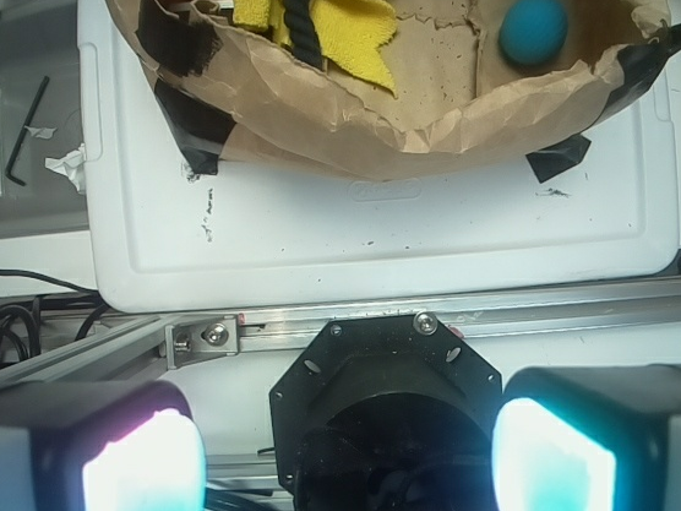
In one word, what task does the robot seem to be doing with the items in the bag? Picking
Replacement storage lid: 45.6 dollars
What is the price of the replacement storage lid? 45.6 dollars
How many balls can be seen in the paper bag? One ball
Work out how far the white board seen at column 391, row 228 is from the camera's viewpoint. 282 millimeters.
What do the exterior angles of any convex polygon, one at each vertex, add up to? They always add up to 360 degrees.
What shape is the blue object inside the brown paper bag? Round, like a ball
